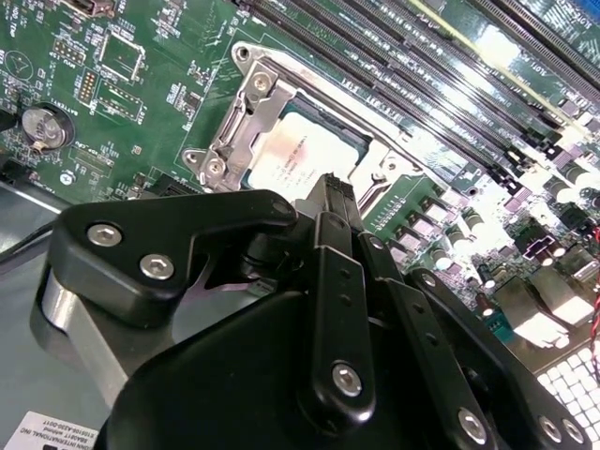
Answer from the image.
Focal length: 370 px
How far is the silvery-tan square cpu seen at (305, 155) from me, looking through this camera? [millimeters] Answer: 169
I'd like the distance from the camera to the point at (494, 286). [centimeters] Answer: 21.3
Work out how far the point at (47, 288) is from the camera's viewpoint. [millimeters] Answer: 76
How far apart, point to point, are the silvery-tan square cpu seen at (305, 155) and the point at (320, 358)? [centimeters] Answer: 11.7
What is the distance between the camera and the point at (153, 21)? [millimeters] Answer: 152
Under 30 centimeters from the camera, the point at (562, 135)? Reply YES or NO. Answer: YES
